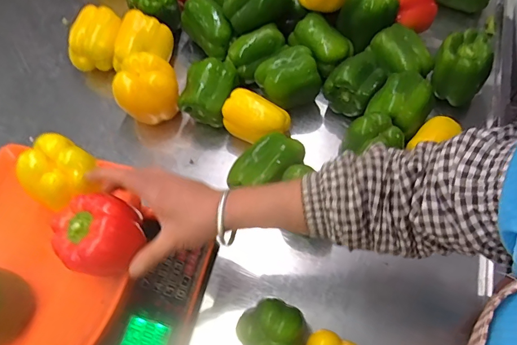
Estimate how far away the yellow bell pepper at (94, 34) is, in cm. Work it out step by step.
Edges: (90, 4), (90, 72)
Actual size: about 12.0 cm
Apparent size = 72 - 4 = 68 px
Focal length: about 400 px
Distance = focal length * actual size / apparent size = 400 * 12.0 / 68 = 70.6 cm
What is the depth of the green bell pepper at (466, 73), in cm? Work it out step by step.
Edges: (461, 31), (461, 108)
Actual size: about 12.9 cm
Apparent size = 108 - 31 = 77 px
Distance = focal length * actual size / apparent size = 400 * 12.9 / 77 = 67.0 cm
